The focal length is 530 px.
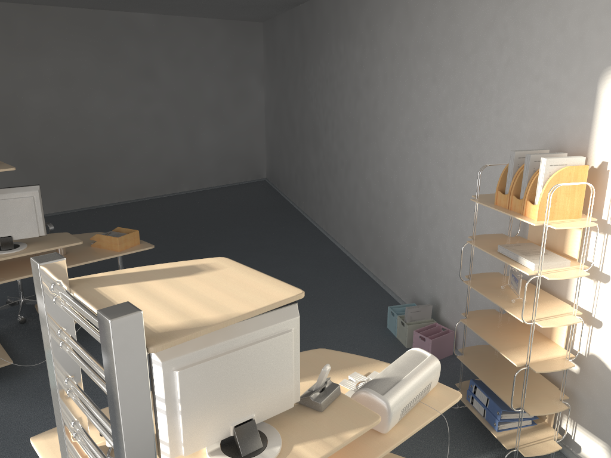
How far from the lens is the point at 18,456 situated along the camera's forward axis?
297 cm

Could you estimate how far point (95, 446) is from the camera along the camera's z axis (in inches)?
58.5

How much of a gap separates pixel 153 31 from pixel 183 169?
2.33 metres

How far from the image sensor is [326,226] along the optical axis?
7.05 m

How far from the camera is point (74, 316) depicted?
1.37m

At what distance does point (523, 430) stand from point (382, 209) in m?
2.67

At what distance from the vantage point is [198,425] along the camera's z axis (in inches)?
63.0

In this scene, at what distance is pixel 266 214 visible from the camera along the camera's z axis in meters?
8.05

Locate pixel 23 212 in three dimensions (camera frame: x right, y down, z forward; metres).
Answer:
(-1.96, -0.12, 3.68)

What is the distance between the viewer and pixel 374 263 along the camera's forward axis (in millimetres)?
5535

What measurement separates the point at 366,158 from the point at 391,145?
2.14 feet

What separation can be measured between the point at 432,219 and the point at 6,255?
3.13 metres

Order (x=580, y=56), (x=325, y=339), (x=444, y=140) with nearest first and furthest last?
(x=580, y=56)
(x=444, y=140)
(x=325, y=339)

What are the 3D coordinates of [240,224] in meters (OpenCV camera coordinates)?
(-0.92, -0.06, 7.54)

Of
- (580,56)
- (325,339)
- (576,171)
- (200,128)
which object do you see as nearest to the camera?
(576,171)

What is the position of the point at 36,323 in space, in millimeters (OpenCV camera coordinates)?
(-2317, 814, 4552)

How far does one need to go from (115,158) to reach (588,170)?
297 inches

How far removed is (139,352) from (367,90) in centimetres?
462

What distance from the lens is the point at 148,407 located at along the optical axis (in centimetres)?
120

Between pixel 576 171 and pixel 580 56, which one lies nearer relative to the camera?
pixel 576 171

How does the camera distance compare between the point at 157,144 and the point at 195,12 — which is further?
the point at 157,144

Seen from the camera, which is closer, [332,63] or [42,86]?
[332,63]

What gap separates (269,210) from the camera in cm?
830
